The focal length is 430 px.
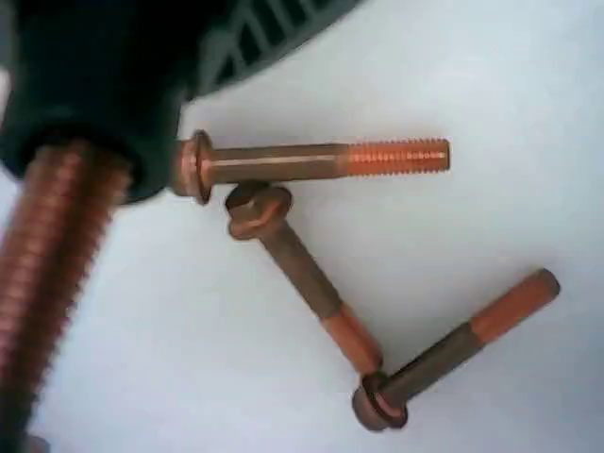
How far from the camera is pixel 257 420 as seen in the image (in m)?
0.209

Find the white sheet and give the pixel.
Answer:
(491, 75)

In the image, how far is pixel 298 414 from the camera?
8.30 inches

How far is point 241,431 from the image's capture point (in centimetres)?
20.7
